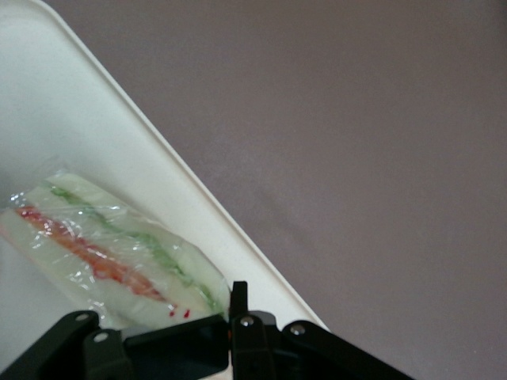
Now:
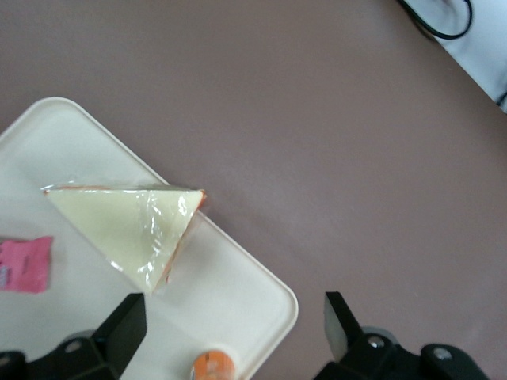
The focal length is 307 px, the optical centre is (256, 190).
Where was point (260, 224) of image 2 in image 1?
[304, 240]
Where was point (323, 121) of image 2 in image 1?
[402, 112]
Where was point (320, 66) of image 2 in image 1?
[408, 38]
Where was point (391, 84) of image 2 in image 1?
[486, 79]
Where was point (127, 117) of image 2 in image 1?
[136, 55]
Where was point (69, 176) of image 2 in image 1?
[30, 131]
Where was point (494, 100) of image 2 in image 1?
out of view
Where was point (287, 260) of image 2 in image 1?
[333, 293]
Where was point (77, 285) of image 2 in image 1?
[20, 305]
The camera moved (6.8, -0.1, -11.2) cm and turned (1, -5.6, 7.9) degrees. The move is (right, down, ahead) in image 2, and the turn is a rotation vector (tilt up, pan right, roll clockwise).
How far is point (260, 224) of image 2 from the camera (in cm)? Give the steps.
Match in image 1: (304, 240)
Lens distortion: small
Corrected for the turn = (304, 240) rotated by (-1, 5.6, -7.9) degrees = (342, 237)
Disparity in x = 342 − 260 = 82 px
Pixels from centre = 342 − 256 = 86 px
Depth = (focal length × move right − pixels from centre × move ahead) / disparity = (307 × 6.8 − 86 × (-11.2)) / 82 = (2087.6 − (-963.2)) / 82 = 3050.8 / 82 = 37.2 cm
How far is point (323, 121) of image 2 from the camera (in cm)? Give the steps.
Match in image 1: (402, 112)
Lens distortion: small
Corrected for the turn = (402, 112) rotated by (-1, 5.6, -7.9) degrees = (427, 91)
Disparity in x = 427 − 323 = 104 px
Pixels from centre = 427 − 256 = 171 px
Depth = (focal length × move right − pixels from centre × move ahead) / disparity = (307 × 6.8 − 171 × (-11.2)) / 104 = (2087.6 − (-1915.2)) / 104 = 4002.8 / 104 = 38.5 cm
